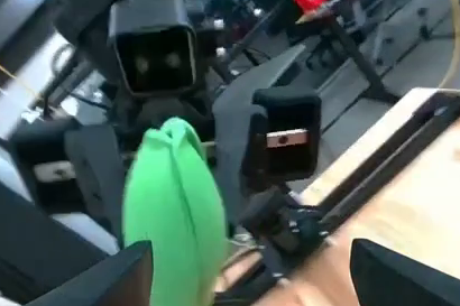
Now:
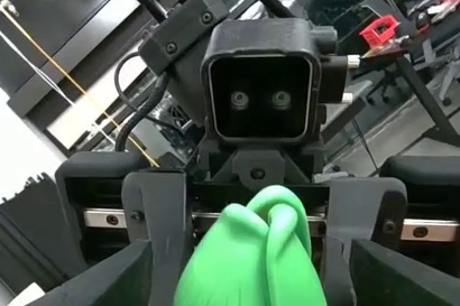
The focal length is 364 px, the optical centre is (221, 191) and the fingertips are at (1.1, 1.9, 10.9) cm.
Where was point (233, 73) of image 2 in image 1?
[133, 43]
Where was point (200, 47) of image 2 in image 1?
[103, 21]
